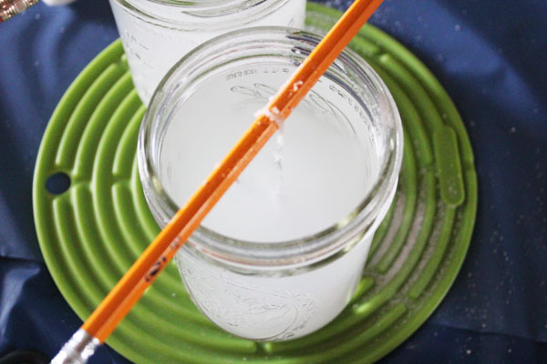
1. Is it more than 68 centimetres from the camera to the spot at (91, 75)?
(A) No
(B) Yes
A
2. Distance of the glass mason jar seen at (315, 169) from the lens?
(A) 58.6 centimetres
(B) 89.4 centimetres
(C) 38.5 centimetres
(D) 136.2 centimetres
C
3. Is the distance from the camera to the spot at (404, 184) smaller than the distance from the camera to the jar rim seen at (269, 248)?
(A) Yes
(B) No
B
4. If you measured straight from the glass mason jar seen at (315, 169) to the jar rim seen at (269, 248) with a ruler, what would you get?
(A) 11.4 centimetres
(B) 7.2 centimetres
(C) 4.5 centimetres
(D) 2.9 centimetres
B
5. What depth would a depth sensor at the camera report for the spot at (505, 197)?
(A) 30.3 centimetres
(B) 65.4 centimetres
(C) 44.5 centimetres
C
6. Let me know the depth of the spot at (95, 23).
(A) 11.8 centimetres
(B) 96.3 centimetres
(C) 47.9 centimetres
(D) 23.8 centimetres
C
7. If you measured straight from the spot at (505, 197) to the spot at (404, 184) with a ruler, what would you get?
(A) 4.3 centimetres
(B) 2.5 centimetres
A
